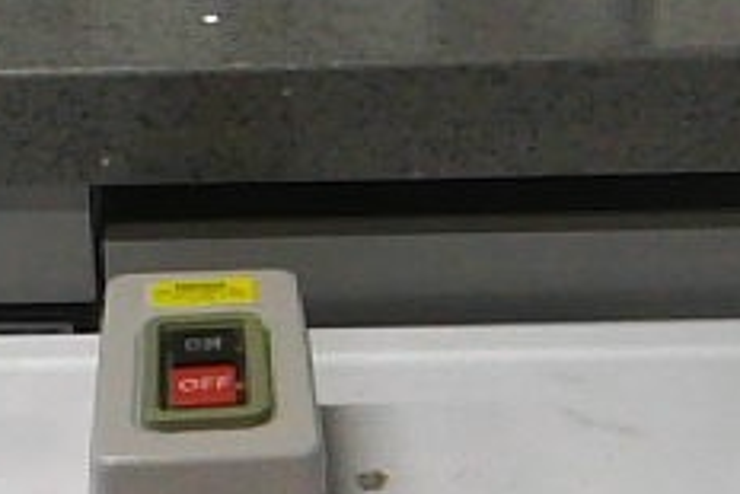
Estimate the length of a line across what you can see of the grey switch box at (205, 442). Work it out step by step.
Actual size ≈ 5.5 cm
Endpoints: (95, 445), (321, 439)
Size in pixels = sqrt((321 - 95)^2 + (445 - 439)^2) = 226 px
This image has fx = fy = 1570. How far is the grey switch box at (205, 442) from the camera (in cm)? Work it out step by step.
Depth = focal length * actual size / size in pixels = 1570 * 5.5 / 226 = 38.2 cm
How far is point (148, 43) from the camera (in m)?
0.51
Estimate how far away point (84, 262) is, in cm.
53.8
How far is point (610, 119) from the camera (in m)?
0.48
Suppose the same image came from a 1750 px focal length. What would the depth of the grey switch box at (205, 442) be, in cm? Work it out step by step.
Depth = focal length * actual size / size in pixels = 1750 * 5.5 / 226 = 42.6 cm
